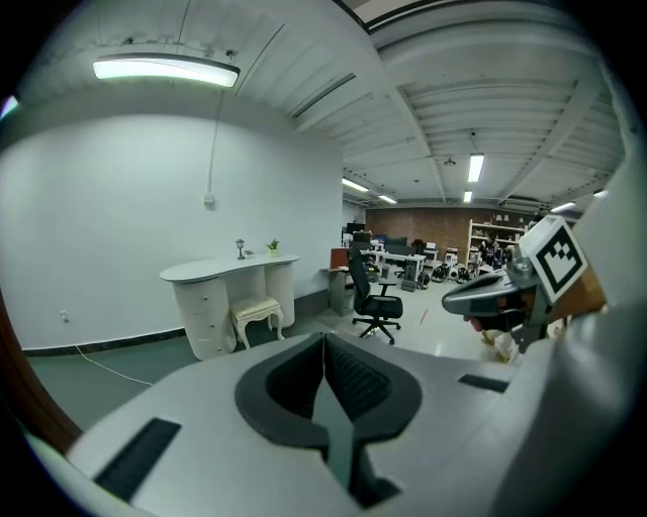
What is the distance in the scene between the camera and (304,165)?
1.952 m

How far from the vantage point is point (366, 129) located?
6.453 ft

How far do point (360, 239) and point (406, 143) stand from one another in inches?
113.13

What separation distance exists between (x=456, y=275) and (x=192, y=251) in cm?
618.0

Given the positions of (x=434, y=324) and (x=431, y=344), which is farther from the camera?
(x=434, y=324)

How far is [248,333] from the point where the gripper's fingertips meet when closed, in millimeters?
1661

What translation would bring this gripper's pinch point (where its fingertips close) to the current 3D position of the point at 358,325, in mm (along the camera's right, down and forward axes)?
(499, 943, 2018)

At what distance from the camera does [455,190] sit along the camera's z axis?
144.96 inches

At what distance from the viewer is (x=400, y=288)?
3.574 meters

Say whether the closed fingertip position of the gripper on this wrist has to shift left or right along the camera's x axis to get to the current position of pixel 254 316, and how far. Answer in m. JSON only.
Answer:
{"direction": "left", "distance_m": 0.562}

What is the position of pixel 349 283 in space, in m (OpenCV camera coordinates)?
(0.387, 0.379, 2.310)

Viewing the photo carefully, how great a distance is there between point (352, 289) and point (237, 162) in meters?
2.301

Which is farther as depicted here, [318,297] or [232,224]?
[318,297]

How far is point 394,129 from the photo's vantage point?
1.835 meters

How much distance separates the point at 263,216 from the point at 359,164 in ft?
9.255

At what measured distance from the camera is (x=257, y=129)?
1.391 metres

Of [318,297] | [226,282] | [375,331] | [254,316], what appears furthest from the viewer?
[318,297]

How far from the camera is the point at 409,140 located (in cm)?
198.8

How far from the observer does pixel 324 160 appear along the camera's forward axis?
217.3cm

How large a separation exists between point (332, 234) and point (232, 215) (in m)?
1.555

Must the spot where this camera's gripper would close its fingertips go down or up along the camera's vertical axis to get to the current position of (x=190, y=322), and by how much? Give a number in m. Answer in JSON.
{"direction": "down", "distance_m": 0.416}

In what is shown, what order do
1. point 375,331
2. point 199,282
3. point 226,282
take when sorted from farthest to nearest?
point 375,331, point 226,282, point 199,282

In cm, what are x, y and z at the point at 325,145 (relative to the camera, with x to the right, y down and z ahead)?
(1.4, -183.1, 214.3)

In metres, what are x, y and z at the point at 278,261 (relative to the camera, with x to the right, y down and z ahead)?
(-0.408, 0.021, 1.333)

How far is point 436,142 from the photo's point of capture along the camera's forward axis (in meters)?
1.849

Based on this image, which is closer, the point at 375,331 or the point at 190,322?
the point at 190,322

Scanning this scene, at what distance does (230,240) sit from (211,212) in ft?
1.146
